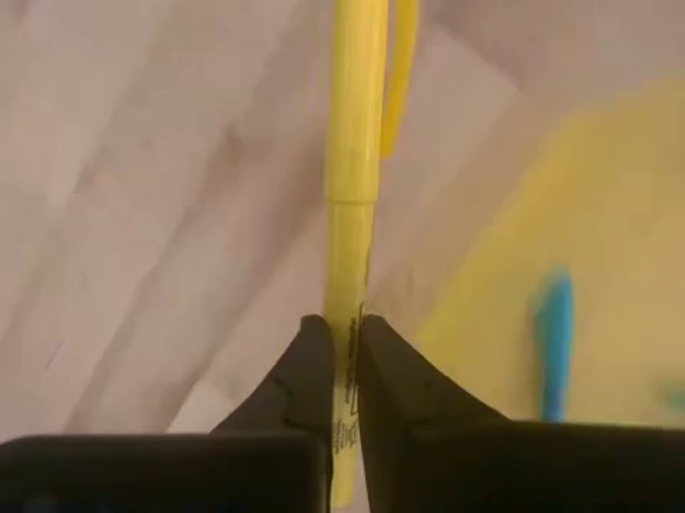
> Give me the depth of point x=447, y=74. In centimetres, please. Format: JSON
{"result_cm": 19.4}
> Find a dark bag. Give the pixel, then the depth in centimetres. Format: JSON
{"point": null, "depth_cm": null}
> At which pixel can you see a yellow marker, and how far away, in centimetres? Format: JSON
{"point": [356, 170], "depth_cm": 9.4}
> Please report the distance between the lens and point x=503, y=248. In centimetres, please. Format: JSON
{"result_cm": 21.5}
